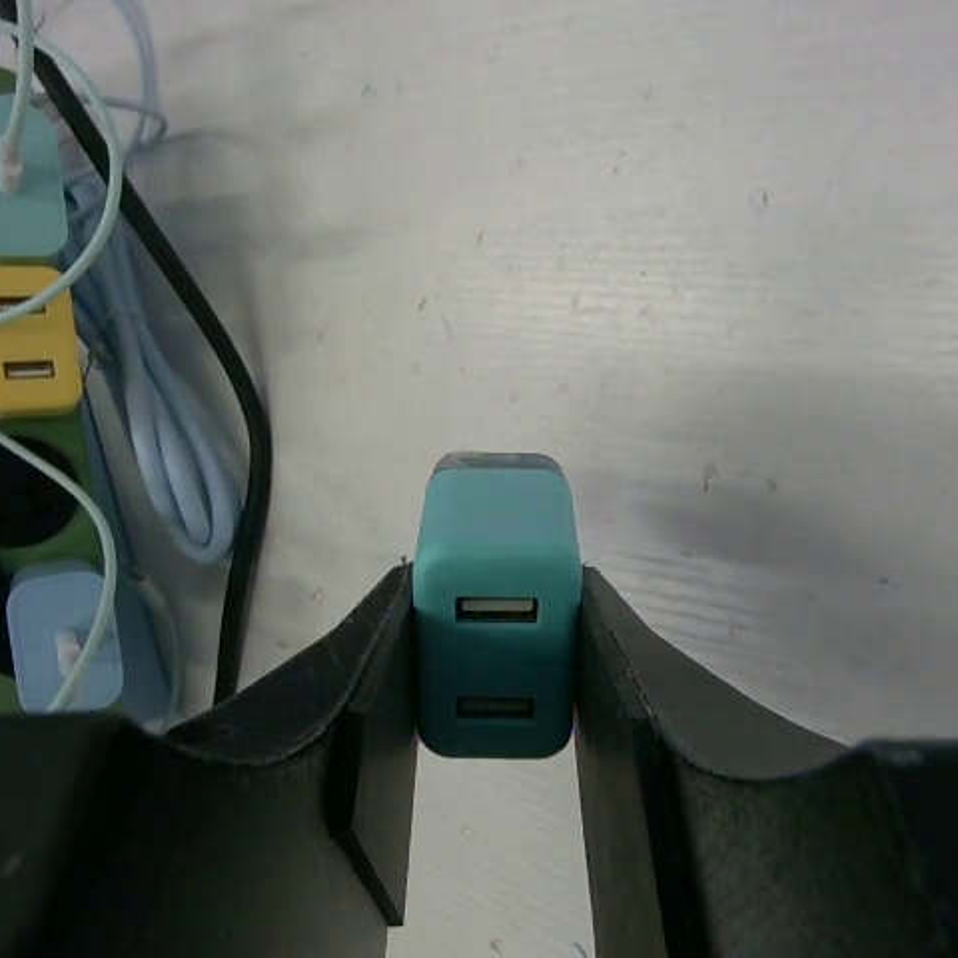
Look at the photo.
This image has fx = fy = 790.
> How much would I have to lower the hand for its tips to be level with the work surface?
around 2.5 inches
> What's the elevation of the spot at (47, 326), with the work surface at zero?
around 2.7 inches
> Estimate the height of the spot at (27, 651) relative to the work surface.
around 2.9 inches
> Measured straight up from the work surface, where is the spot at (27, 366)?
around 2.8 inches
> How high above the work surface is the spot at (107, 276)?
around 0.8 inches
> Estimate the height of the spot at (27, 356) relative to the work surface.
around 2.9 inches
